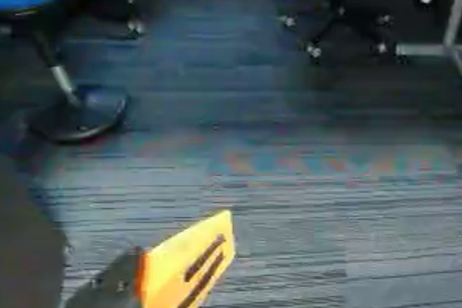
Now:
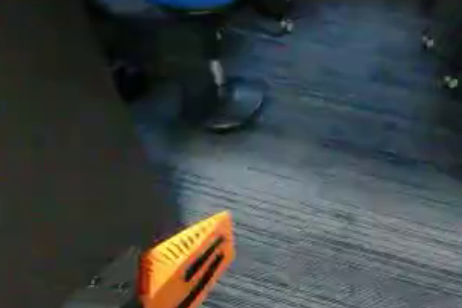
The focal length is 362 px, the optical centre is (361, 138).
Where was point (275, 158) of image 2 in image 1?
[154, 152]
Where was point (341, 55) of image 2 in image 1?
[202, 46]
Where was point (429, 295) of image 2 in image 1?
[327, 225]
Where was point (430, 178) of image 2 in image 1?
[310, 134]
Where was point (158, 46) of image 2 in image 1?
out of view
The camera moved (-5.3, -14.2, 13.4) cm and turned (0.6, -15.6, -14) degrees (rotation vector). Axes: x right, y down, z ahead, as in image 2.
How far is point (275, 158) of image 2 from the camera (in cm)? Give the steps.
In image 1: (154, 152)
Lens distortion: small
Without the rotation = (154, 152) rotated by (-0.6, 15.6, 14) degrees = (271, 120)
Disparity in y = 120 - 158 = -38 px
Pixels from centre = 120 - 138 = -18 px
Depth = (focal length * move down - pixels from centre * move ahead) / disparity = (362 * (-14.2) - (-18) * 13.4) / (-38) = (-5140.4 - (-241.2)) / (-38) = -4899.2 / (-38) = 128.9 cm
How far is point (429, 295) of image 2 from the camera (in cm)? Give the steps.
In image 1: (327, 225)
Lens distortion: small
Without the rotation = (327, 225) rotated by (-0.6, 15.6, 14) degrees = (405, 231)
Disparity in y = 231 - 295 = -64 px
Pixels from centre = 231 - 138 = 93 px
Depth = (focal length * move down - pixels from centre * move ahead) / disparity = (362 * (-14.2) - 93 * 13.4) / (-64) = (-5140.4 - 1246.2) / (-64) = -6386.6 / (-64) = 99.8 cm
